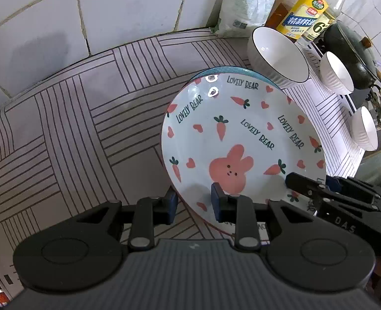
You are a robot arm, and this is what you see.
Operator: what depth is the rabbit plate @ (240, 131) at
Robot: Around 198 mm.
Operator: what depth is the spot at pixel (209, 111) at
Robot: Around 192 mm.
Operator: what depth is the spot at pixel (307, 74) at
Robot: Around 249 mm.
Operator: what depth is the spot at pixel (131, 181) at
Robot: Around 206 mm.
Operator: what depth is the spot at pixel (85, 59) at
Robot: Around 221 mm.
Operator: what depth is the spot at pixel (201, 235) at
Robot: Around 213 mm.
